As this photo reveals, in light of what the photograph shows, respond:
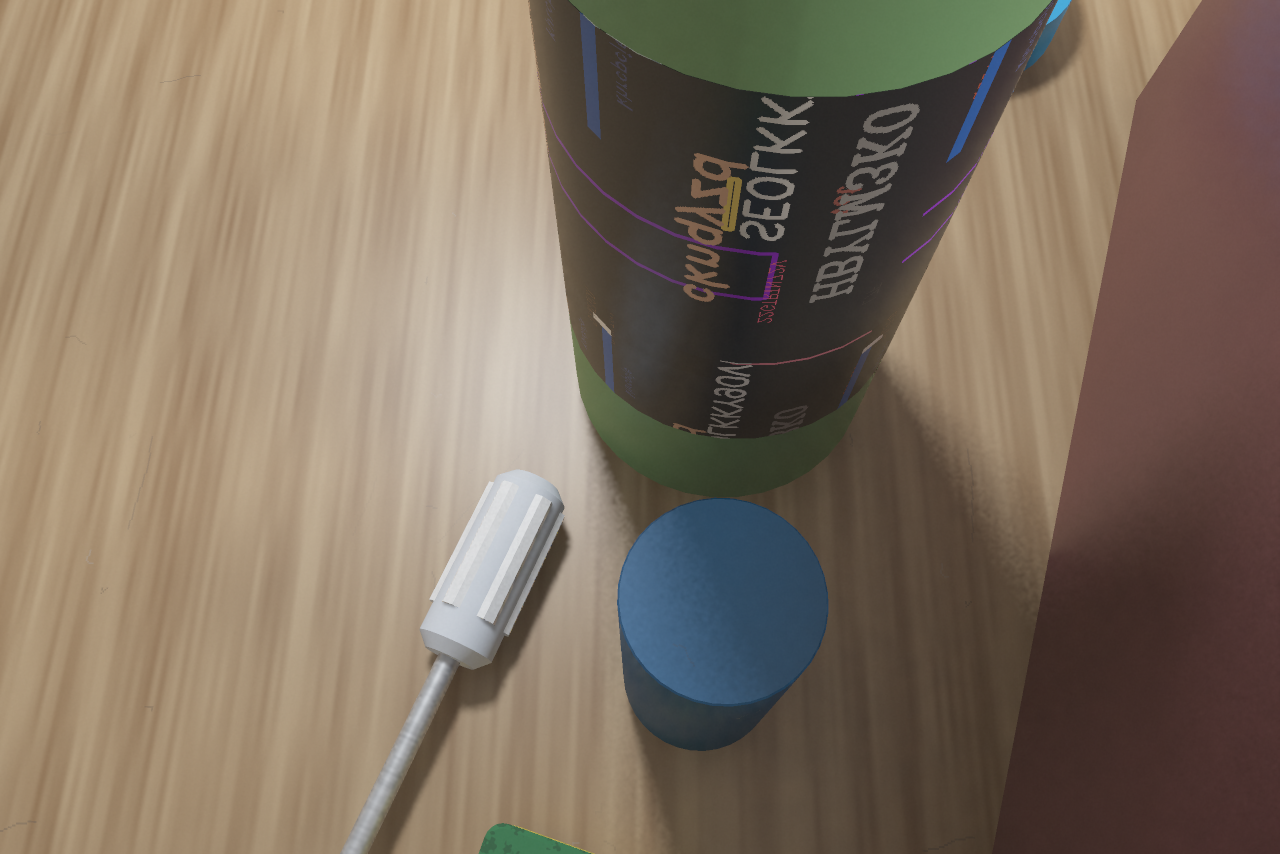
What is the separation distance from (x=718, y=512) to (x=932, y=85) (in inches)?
3.20

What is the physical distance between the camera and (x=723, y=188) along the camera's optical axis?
0.144 metres

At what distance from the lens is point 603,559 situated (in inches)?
10.13

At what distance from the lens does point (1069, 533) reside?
247 millimetres

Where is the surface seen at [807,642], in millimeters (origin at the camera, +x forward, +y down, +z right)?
(173, 36, 28)

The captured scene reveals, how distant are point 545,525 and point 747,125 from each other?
0.135 m

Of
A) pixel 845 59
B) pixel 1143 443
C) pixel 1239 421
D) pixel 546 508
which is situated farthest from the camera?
pixel 546 508

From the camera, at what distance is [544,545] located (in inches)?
9.73

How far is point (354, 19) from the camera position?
0.322m

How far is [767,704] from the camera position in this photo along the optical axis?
0.183m

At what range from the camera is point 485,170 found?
11.85 inches

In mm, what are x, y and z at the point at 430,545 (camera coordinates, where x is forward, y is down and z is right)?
(259, 29, -52)

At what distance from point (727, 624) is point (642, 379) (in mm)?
59

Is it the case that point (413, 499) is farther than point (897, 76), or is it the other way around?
point (413, 499)

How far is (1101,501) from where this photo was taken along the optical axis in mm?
232

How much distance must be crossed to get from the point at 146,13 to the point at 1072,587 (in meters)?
0.311

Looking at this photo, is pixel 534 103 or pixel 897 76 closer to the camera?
pixel 897 76
